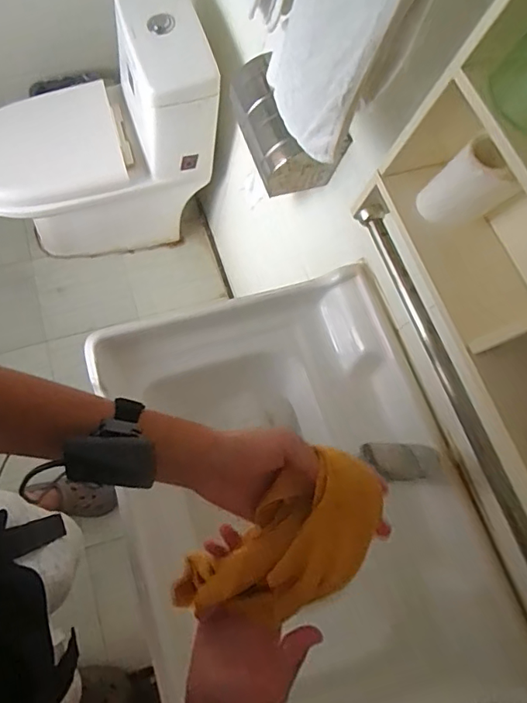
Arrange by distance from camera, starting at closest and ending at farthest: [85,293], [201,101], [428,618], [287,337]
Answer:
[428,618], [287,337], [201,101], [85,293]

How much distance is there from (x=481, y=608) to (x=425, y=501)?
0.427 ft

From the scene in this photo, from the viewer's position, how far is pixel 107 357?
76.1 centimetres

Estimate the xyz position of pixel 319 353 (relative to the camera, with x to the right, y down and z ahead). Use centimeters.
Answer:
(7.7, -0.5, 86.1)

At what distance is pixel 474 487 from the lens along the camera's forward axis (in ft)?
2.538

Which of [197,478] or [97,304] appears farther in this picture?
[97,304]

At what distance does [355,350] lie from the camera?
2.786 feet

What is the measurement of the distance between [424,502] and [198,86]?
2.803 ft

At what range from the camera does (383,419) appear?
0.831 metres

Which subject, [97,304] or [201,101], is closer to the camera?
[201,101]

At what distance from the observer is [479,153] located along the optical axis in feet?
1.602

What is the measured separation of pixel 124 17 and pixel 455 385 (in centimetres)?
97.4

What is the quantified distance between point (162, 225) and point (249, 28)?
600mm

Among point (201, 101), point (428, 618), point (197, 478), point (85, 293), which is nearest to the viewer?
point (197, 478)

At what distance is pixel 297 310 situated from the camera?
854mm

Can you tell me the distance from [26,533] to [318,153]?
0.578 meters

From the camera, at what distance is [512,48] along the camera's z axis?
418 mm

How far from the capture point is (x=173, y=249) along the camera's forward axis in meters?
1.633

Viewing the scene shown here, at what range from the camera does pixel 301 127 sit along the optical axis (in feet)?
2.135

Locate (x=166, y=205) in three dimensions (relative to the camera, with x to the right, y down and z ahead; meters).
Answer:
(-0.298, -0.446, 1.436)

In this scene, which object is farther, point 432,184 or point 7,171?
point 7,171

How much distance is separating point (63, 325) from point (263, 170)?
95.4 centimetres

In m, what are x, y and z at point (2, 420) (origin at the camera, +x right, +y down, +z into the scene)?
(-0.215, 0.056, 0.383)
